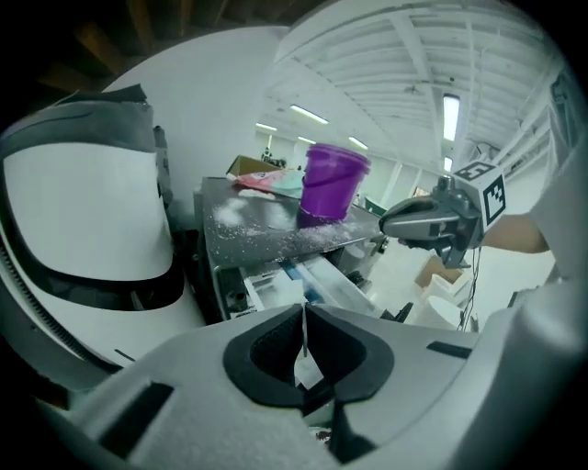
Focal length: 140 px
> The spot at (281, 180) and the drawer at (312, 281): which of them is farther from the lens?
The spot at (281, 180)
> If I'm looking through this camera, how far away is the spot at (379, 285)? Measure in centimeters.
183.2 cm
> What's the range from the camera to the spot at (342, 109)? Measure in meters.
2.614 m
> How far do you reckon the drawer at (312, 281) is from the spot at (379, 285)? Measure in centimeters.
209.0 cm
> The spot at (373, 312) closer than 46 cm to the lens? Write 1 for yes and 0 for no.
1
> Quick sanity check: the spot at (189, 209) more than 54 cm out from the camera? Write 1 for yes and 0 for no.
1
